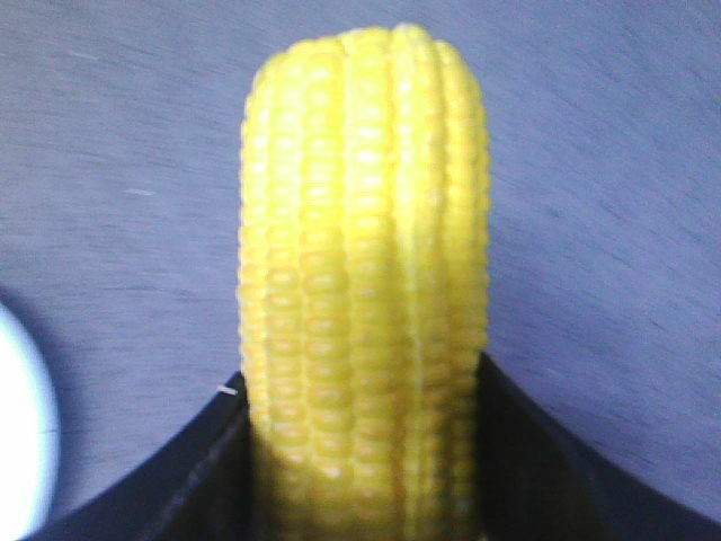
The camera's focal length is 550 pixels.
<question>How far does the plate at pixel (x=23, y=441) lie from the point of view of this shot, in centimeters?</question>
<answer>Around 25.6 centimeters</answer>
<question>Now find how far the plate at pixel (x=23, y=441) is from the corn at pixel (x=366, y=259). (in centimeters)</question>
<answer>Around 24.0 centimeters</answer>
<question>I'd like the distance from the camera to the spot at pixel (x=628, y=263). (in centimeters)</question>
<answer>Around 30.8 centimeters</answer>
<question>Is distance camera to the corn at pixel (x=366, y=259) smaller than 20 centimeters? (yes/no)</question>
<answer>Yes</answer>
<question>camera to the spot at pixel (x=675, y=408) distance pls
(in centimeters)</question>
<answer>Around 28.2 centimeters</answer>
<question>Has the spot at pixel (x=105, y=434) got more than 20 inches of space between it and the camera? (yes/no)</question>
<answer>No</answer>
